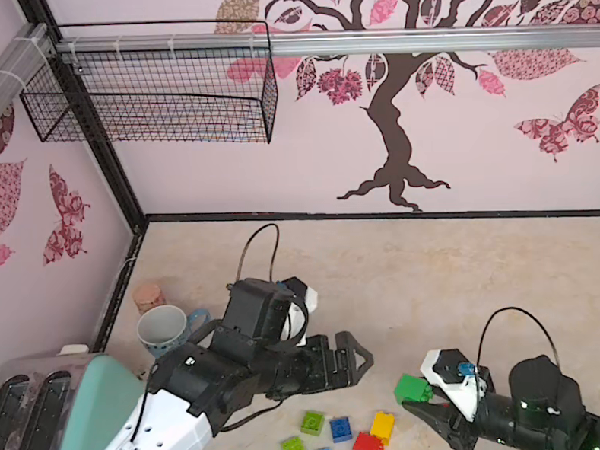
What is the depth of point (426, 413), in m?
0.683
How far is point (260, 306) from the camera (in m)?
0.563
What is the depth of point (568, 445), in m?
0.591
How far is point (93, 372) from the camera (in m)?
0.785
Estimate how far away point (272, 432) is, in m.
0.928
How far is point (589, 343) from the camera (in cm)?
103.1
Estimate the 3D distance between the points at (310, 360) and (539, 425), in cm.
27.2
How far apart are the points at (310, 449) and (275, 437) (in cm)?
6.6
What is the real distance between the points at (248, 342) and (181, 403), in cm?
9.4
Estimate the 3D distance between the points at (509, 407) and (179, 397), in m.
0.371
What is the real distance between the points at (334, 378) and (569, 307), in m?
0.604
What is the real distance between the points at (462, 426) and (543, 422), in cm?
10.1
